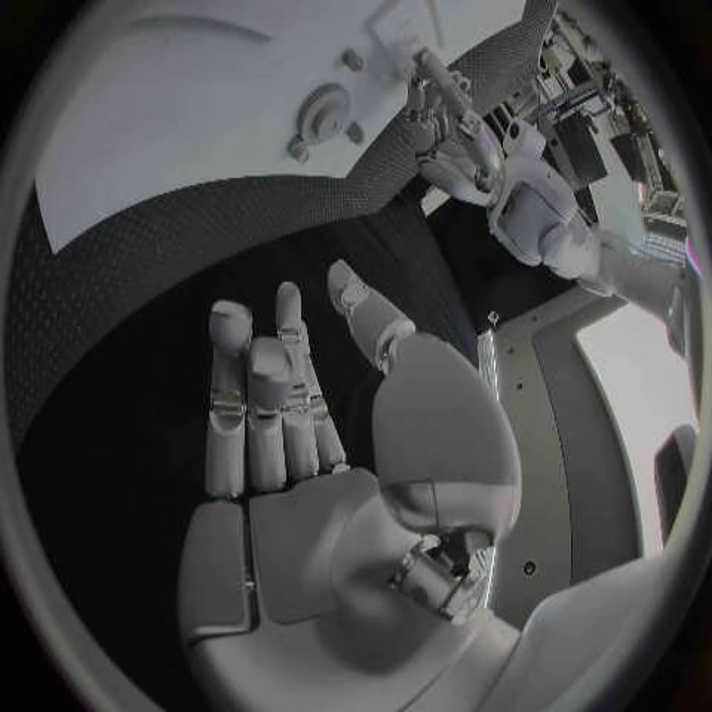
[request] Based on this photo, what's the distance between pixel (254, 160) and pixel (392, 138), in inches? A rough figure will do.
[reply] approximately 11 inches
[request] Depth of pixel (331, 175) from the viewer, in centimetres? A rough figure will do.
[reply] approximately 28 centimetres
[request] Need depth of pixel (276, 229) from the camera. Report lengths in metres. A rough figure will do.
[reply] approximately 0.30 metres
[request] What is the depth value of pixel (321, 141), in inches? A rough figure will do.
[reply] approximately 6 inches
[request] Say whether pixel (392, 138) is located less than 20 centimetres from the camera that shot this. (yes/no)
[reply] no
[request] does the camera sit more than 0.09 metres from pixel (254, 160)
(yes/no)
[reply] yes
